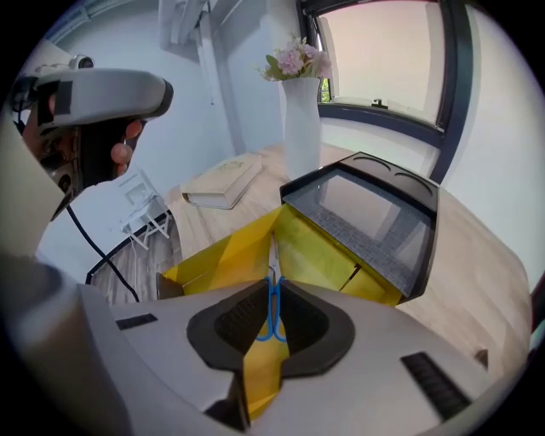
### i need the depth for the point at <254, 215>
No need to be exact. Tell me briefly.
27 cm.

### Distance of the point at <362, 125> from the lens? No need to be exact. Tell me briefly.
About 63 cm.

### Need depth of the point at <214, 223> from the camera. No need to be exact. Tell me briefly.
27 cm.

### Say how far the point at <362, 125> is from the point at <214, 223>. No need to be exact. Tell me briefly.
Looks like 100 cm.

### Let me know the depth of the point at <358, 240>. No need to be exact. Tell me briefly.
About 13 cm.

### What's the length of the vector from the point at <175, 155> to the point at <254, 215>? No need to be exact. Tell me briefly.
Around 155 cm.

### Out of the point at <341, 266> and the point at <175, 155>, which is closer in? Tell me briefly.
The nearer one is the point at <341, 266>.

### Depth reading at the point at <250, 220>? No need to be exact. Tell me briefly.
Estimated at 26 cm.

